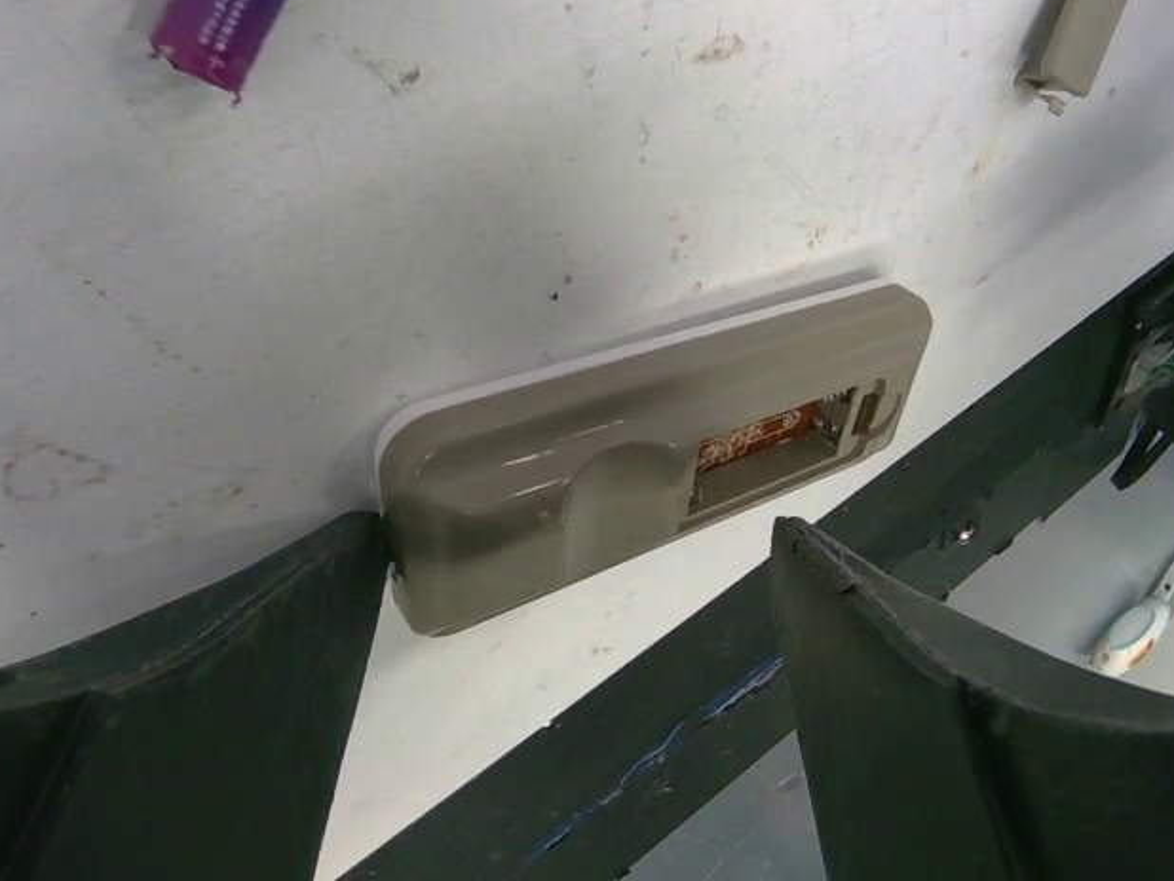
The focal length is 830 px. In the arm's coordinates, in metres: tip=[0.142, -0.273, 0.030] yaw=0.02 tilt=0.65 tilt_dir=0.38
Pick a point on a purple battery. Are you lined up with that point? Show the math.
Purple battery: pixel (225, 6)
Going straight down, the gripper lands at: (566, 519)
Offset right in the picture ~ -0.035 m
Offset up in the picture ~ 0.088 m
Picture right, in the arm's axes = (cos(yaw), sin(yaw)) = (cos(0.02), sin(0.02)) = (1.000, 0.020)
Picture up, in the arm's axes = (-sin(yaw), cos(yaw)) = (-0.020, 1.000)
Move = offset right * picture right + offset up * picture up = -0.035 * (1.000, 0.020) + 0.088 * (-0.020, 1.000) = (-0.037, 0.087) m
Goal = tip + move = (0.142, -0.273) + (-0.037, 0.087) = (0.105, -0.186) m
Distance to move = sqrt((-0.037)**2 + 0.087**2) = 0.095 m
Lined up (within 0.02 m)? 0.095 >= 0.02, so no
